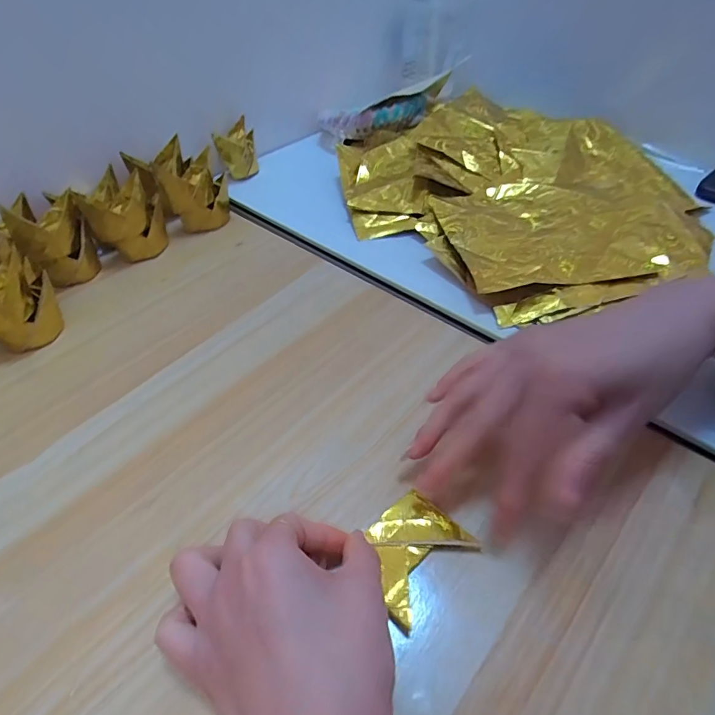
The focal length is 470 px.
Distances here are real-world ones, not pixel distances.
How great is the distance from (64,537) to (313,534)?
0.468ft

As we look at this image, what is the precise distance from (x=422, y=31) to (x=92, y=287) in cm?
48.5

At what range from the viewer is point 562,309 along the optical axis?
1.156 ft

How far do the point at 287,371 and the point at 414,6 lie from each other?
0.478 metres

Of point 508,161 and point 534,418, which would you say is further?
point 508,161

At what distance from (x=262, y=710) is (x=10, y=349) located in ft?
1.054

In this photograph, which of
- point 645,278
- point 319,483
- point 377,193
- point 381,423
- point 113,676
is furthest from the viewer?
point 377,193

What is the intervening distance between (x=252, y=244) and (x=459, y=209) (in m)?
0.194

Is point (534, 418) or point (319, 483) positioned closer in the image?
point (534, 418)

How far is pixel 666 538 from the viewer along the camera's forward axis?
254mm

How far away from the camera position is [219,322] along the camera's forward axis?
0.378 m

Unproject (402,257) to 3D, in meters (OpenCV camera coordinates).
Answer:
(0.038, -0.087, 0.414)

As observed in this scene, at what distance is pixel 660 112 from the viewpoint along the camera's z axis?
2.038ft

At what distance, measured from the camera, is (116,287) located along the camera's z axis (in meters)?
0.403

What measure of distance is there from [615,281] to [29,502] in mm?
425

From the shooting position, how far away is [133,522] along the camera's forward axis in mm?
254

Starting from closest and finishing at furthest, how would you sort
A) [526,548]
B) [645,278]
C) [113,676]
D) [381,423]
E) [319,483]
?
[113,676], [526,548], [319,483], [381,423], [645,278]

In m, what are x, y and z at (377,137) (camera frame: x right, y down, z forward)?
(0.020, -0.238, 0.522)

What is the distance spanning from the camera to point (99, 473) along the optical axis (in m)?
0.272

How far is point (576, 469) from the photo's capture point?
0.687 feet

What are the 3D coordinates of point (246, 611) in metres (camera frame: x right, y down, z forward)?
(-0.043, 0.099, 0.174)

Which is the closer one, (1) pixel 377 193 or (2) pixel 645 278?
(2) pixel 645 278

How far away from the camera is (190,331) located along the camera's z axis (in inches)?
14.53
